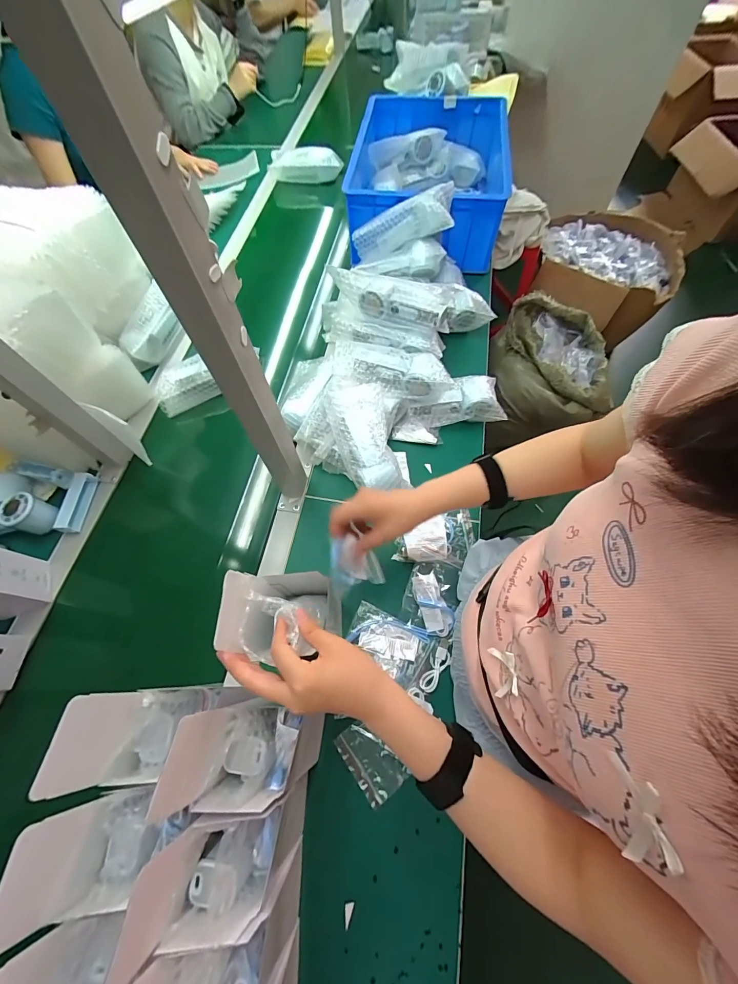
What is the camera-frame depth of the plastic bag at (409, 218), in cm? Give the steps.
Edges: (353, 246), (452, 200)
Actual size across the line of sight ≈ 22.6 cm
Apparent size = √((452 − 353)² + (246 − 200)²) = 109 px
Focal length ≈ 360 px
Distance from the camera = focal length × actual size / apparent size = 360 × 22.6 / 109 = 74.6 cm
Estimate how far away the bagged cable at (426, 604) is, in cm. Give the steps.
Edges: (436, 562), (436, 636)
Actual size across the line of sight ≈ 11.1 cm
Apparent size = 636 − 562 = 74 px
Distance from the camera = focal length × actual size / apparent size = 360 × 11.1 / 74 = 54.0 cm
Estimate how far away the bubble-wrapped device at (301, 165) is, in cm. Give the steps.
Edges: (269, 166), (343, 166)
Actual size across the line of sight ≈ 21.6 cm
Apparent size = 343 − 269 = 74 px
Distance from the camera = focal length × actual size / apparent size = 360 × 21.6 / 74 = 105.1 cm
